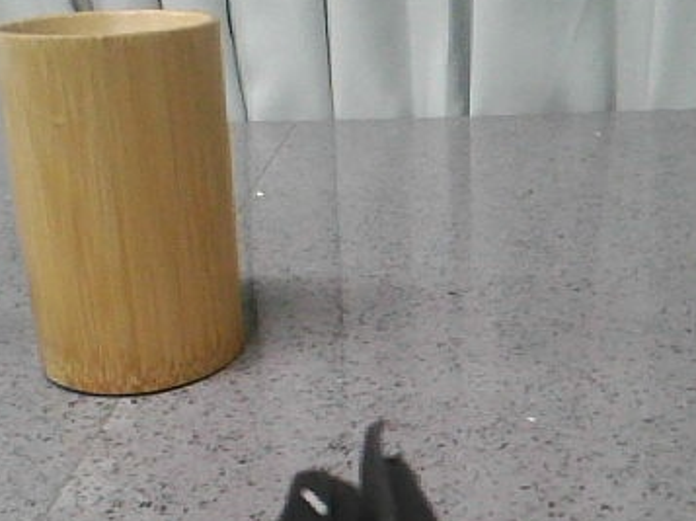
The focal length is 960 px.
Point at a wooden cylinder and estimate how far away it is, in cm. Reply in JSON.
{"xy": [112, 94], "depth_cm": 31.6}
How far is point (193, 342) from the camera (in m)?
0.357
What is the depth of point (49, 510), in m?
0.292
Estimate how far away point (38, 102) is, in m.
0.318
